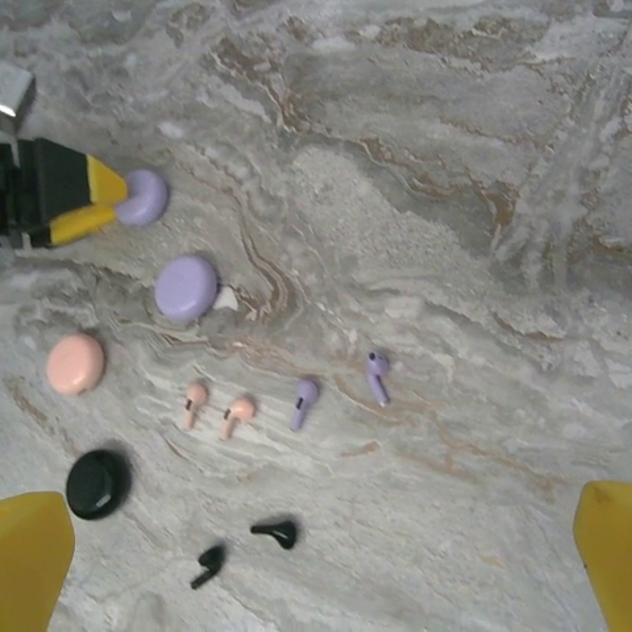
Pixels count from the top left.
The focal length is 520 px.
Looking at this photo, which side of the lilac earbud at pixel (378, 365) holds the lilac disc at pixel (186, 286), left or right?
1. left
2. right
1
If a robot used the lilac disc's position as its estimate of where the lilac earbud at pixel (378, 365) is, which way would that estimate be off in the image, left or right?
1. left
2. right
1
